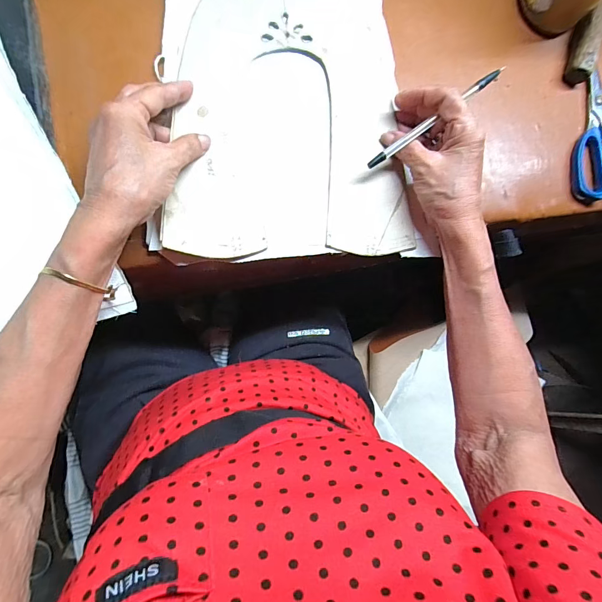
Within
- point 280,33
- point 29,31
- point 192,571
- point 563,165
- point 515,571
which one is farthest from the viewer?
point 563,165

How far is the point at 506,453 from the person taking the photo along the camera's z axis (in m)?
0.276

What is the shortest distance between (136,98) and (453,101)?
0.818 feet

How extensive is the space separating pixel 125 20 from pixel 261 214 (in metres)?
0.203

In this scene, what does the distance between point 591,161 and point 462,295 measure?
22.7cm

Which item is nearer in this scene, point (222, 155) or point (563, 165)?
point (222, 155)

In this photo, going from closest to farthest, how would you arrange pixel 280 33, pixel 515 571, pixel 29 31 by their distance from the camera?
pixel 515 571
pixel 29 31
pixel 280 33

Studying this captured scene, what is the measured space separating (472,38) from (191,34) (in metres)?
0.284

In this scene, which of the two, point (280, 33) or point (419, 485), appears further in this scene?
point (280, 33)

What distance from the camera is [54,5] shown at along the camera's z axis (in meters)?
0.300

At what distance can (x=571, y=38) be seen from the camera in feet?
1.282

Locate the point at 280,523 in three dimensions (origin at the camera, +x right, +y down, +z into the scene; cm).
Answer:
(-1.2, 12.4, 19.9)

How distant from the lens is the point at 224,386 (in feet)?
1.113

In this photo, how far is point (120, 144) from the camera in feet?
0.794

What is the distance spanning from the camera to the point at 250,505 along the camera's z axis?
0.208m

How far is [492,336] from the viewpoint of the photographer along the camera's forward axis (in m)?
0.304

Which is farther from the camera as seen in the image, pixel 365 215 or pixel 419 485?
pixel 365 215

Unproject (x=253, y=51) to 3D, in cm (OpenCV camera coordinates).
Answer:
(-4.3, -22.8, 32.6)

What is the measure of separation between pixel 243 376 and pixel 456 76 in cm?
37.7

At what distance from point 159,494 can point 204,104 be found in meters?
0.305

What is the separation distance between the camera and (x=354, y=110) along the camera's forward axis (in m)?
0.343

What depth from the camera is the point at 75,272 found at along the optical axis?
9.10 inches

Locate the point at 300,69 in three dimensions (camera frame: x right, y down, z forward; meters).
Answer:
(-0.001, -0.217, 0.334)
